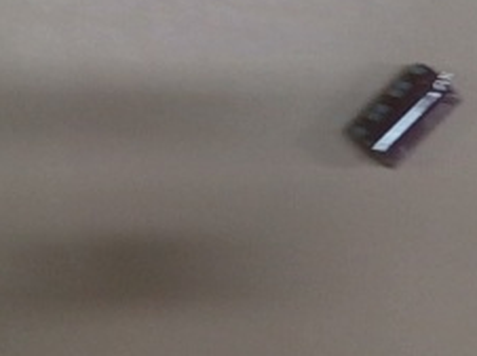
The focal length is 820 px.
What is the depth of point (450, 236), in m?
0.45
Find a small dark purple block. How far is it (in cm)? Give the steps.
Pixel: (423, 97)
Edges: (366, 152), (444, 74)
Apparent span = √((444 − 366)² + (152 − 74)²) = 110 px
Real span ≈ 5.6 cm
Distance = focal length × real span ÷ apparent span = 820 × 5.6 ÷ 110 = 41.7 cm
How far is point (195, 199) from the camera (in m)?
0.43
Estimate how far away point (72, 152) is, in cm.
42.4
